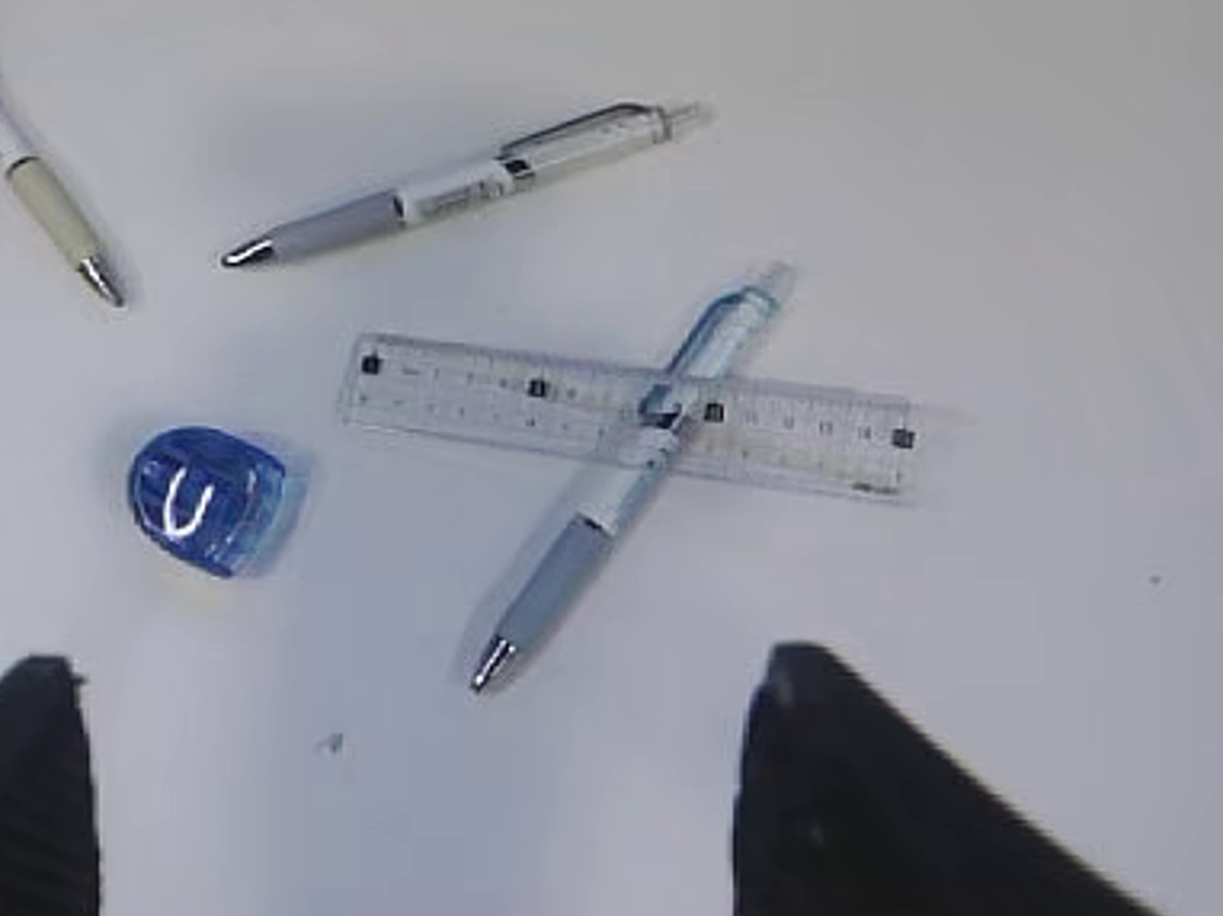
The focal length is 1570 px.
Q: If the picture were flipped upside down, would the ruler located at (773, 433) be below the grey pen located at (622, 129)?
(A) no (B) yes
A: A
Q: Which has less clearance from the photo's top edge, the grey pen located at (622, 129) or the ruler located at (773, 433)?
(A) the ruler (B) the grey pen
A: B
